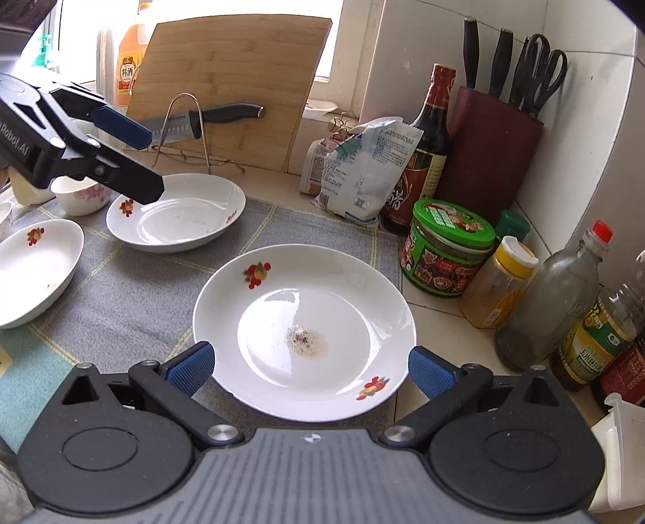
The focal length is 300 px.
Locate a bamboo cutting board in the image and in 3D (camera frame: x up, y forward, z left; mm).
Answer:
(226, 89), at (280, 376, 131)

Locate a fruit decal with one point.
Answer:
(36,236)

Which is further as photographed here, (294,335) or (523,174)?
(523,174)

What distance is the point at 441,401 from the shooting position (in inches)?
2.60

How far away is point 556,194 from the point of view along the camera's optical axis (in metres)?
0.25

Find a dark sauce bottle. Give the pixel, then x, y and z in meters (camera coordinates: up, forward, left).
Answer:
[423,149], at (0.155, 0.330, -0.138)

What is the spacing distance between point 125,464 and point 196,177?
1.384ft

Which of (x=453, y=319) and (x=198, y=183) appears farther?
(x=198, y=183)

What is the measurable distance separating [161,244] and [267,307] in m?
0.12

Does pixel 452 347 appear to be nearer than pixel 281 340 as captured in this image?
No

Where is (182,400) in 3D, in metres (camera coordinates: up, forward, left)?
(-0.032, 0.065, 0.033)

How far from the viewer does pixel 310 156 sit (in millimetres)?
431

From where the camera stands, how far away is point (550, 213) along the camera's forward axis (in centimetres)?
25.5

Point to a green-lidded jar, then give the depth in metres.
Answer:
(448, 246), 0.286 metres

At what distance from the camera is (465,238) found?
273mm

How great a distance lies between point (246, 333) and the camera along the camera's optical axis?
25.2cm

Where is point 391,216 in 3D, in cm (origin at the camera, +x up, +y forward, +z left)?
(8.1, 40.4, -11.0)

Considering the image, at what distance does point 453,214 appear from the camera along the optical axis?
32.2 centimetres

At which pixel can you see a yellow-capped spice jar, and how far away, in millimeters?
(500, 282), 265 millimeters

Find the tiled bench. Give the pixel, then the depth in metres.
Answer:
[435, 327], 0.292 metres

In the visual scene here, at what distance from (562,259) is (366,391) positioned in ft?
0.70

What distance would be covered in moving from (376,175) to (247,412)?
0.31m

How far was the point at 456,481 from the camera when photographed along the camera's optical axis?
37mm
